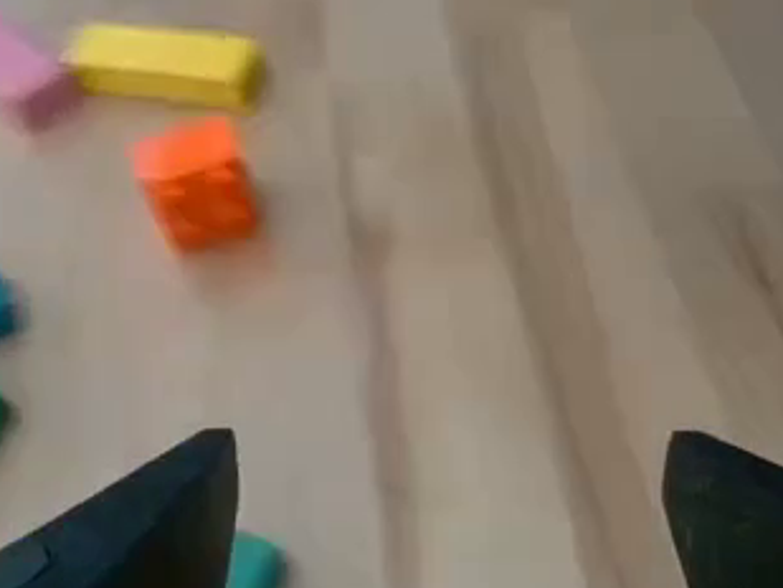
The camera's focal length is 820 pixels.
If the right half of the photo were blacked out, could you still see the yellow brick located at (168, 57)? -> Yes
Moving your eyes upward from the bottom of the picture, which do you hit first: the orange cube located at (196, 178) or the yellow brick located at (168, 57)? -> The orange cube
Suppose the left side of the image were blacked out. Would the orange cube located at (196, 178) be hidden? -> Yes
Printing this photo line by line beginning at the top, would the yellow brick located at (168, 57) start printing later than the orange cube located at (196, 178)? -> No
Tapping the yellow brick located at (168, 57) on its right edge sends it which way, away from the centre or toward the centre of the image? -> Away from the centre
